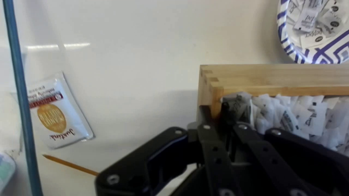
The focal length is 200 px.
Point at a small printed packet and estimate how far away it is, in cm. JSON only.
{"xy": [55, 109], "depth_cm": 28.8}
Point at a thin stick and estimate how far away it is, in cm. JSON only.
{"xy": [72, 166], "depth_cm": 33.3}
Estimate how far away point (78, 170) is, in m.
0.338
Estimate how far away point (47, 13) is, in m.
0.248
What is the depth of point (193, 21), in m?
0.266
